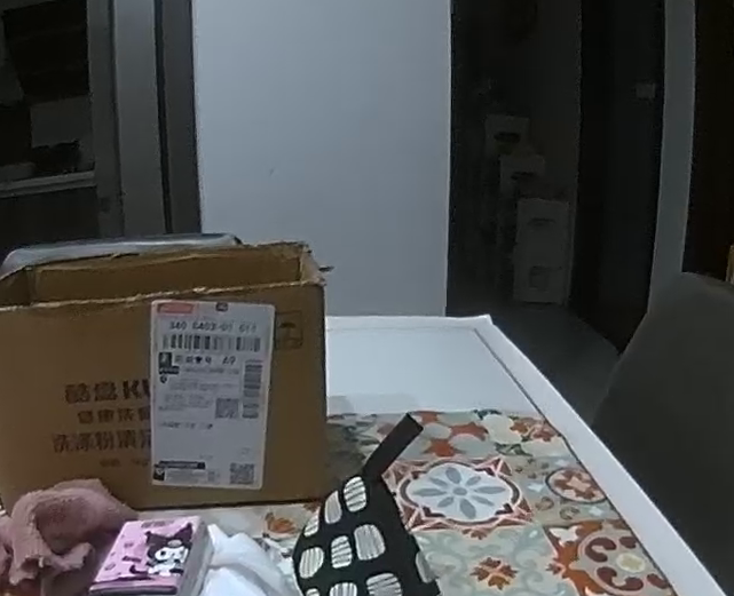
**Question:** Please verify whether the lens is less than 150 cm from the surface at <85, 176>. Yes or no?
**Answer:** no

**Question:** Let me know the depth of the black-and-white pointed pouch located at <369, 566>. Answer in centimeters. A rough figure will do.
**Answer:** 32 cm

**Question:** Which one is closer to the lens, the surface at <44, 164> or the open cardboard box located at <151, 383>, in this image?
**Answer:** the open cardboard box located at <151, 383>

